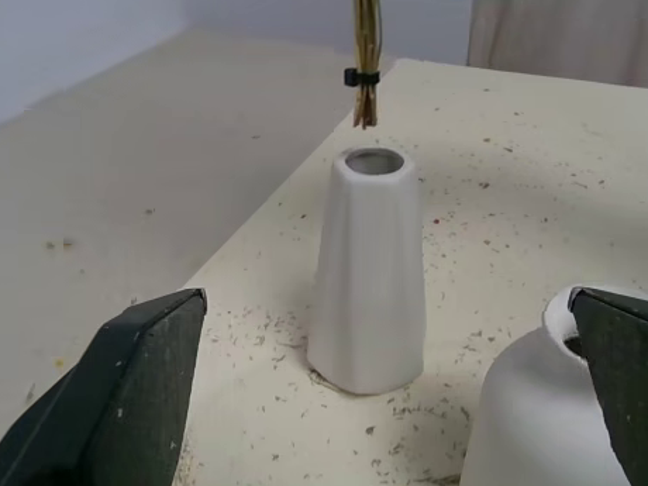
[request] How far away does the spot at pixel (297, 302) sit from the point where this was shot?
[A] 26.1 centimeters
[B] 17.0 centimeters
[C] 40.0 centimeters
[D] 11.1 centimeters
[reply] C
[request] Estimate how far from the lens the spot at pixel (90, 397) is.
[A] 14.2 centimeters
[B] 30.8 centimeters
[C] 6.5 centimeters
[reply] C
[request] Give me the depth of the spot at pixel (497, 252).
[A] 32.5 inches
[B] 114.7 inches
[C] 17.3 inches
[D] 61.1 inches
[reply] C
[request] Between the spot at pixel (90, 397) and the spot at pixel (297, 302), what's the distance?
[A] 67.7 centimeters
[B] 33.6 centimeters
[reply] B
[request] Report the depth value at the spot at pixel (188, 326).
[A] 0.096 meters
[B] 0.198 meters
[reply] A
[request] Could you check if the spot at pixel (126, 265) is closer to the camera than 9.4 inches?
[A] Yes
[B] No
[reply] B
